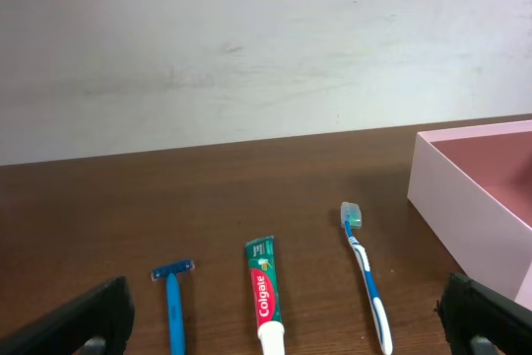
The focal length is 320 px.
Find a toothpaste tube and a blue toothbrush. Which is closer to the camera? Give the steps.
Toothpaste tube: pixel (259, 248), depth: about 32.4 cm
Blue toothbrush: pixel (351, 212), depth: about 37.3 cm
Comparison: 32.4 < 37.3
Closer to the camera: toothpaste tube
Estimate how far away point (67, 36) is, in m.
0.52
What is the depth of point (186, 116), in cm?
60.5
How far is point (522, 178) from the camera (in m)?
0.42
